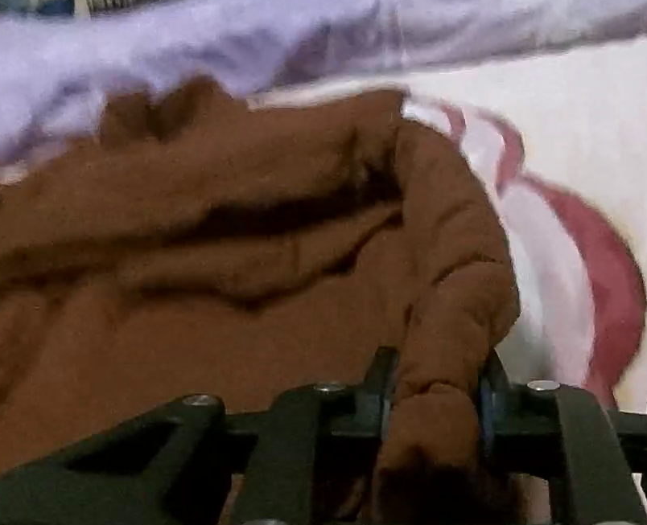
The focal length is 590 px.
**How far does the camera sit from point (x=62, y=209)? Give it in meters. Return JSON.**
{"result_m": 0.418}

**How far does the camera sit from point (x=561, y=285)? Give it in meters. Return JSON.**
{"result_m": 0.294}

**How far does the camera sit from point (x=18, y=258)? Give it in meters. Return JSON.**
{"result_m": 0.388}

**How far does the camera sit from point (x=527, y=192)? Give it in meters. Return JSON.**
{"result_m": 0.382}

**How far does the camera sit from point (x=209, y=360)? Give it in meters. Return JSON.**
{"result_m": 0.281}

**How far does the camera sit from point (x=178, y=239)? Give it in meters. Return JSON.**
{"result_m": 0.368}

